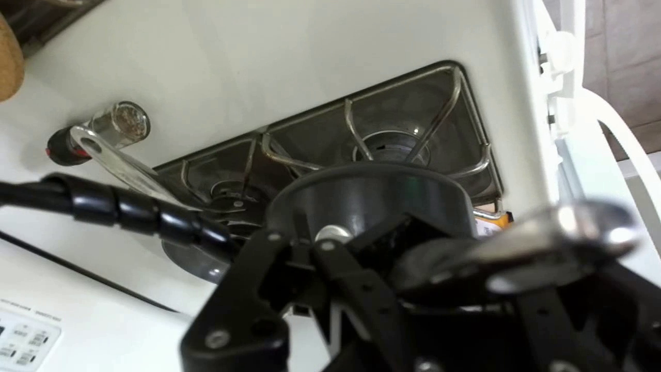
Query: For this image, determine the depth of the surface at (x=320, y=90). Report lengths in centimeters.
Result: 36.1
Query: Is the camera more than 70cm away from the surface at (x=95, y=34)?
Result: no
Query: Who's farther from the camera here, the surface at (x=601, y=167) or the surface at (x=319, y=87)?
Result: surface at (x=601, y=167)
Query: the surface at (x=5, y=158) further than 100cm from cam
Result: no
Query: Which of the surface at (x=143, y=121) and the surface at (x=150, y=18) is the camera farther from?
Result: surface at (x=143, y=121)
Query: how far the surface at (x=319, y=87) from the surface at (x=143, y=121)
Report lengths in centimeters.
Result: 19.2
